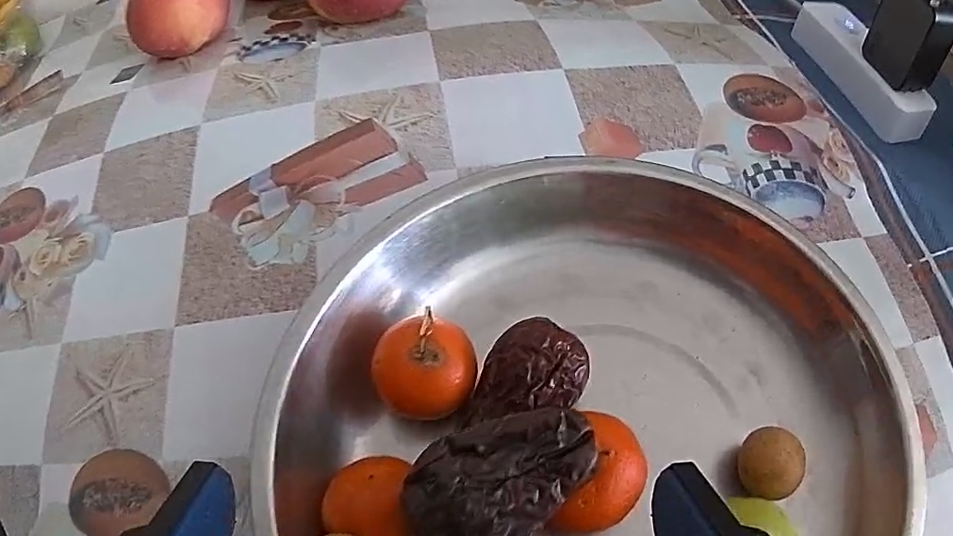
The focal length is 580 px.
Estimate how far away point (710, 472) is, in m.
0.19
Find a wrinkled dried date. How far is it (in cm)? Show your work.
Pixel: (500, 482)
Endpoints: (406, 520), (598, 453)
Span in pixels = √((598 − 406)² + (520 − 453)²) = 203 px
True span ≈ 5.3 cm
Distance = focal length × true span / span in pixels = 580 × 5.3 / 203 = 15.1 cm
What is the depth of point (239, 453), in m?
0.20
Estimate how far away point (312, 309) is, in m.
0.19
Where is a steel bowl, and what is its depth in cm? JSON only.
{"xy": [801, 268], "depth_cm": 19.3}
